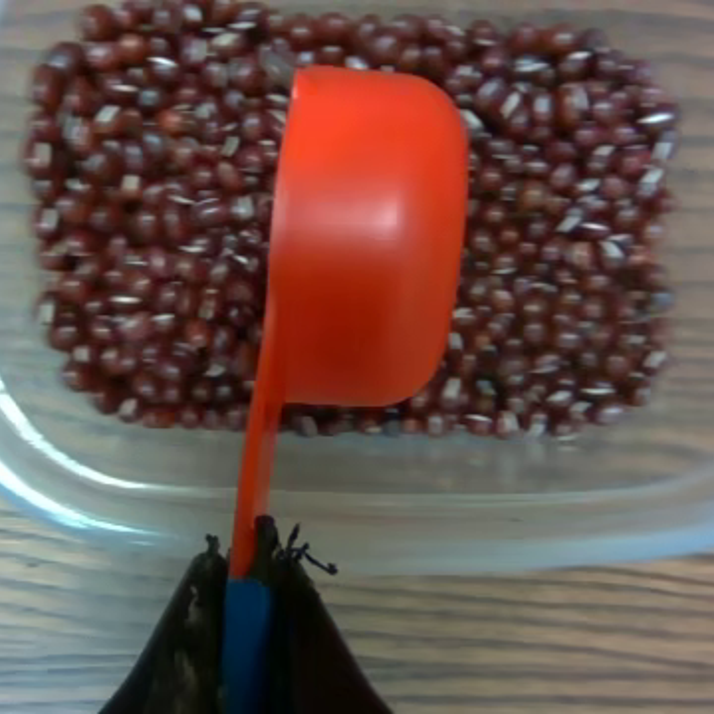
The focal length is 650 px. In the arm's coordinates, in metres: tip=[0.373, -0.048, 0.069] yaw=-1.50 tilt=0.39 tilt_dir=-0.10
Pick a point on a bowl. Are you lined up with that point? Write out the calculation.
Bowl: pixel (673, 482)
Going straight down, the gripper lands at: (244, 469)
Gap right in the image ≈ 0.121 m
Gap up in the image ≈ -0.006 m
Image right, in the arm's axes = (cos(yaw), sin(yaw)) = (cos(-1.50), sin(-1.50)) = (0.071, -0.997)
Image up, in the arm's axes = (-sin(yaw), cos(yaw)) = (0.997, 0.071)
Move = gap right × image right + gap up × image up = 0.121 × (0.071, -0.997) + (-0.006) × (0.997, 0.071) = (0.003, -0.121) m
New position = tip + move = (0.373, -0.048) + (0.003, -0.121) = (0.376, -0.169) m
Distance to move = √(0.003² + (-0.121)²) = 0.121 m
Lined up (within 0.02 m)? 0.121 ≥ 0.02, so no
